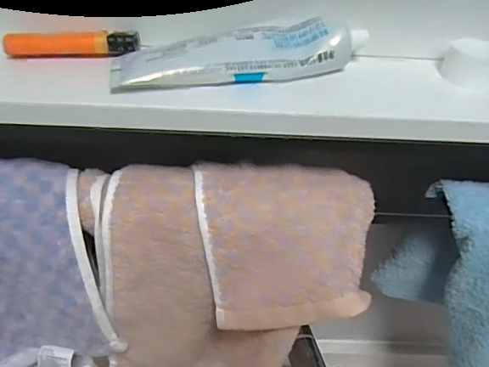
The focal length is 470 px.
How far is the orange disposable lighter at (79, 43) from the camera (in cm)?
29.6
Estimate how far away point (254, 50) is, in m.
0.275
